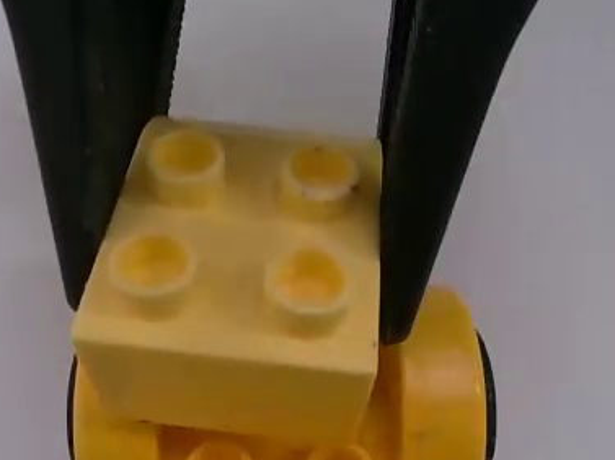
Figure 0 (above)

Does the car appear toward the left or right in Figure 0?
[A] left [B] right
[B]
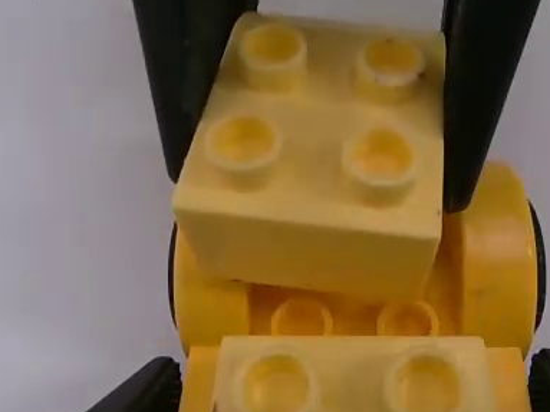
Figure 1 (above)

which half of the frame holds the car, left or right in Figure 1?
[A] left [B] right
[B]
